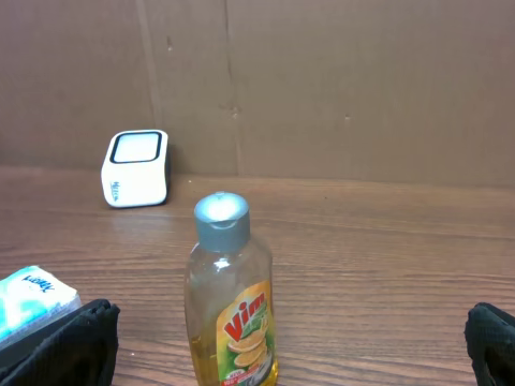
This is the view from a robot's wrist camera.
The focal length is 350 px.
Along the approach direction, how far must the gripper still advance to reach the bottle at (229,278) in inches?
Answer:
3.6
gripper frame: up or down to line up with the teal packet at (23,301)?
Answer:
down
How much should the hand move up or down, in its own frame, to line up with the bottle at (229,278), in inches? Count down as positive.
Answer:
2.4
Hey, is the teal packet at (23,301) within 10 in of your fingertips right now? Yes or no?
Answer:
Yes.
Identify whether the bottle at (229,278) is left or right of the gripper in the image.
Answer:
left
